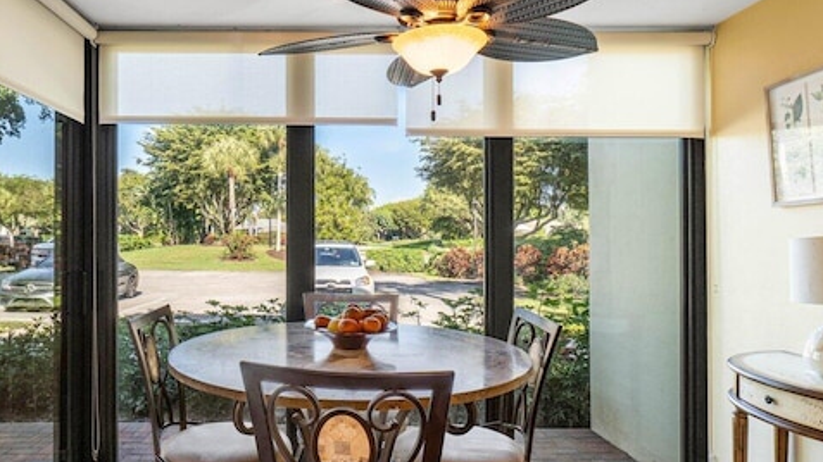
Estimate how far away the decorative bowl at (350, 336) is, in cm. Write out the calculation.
Opposite edges: (308, 325), (392, 324)
Physical size ≈ 30.5 cm
Size in pixels = sqrt((392 - 308)^2 + (325 - 324)^2) = 84 px
Focal length ≈ 560 px
Depth = focal length * physical size / size in pixels = 560 * 30.5 / 84 = 203.3 cm
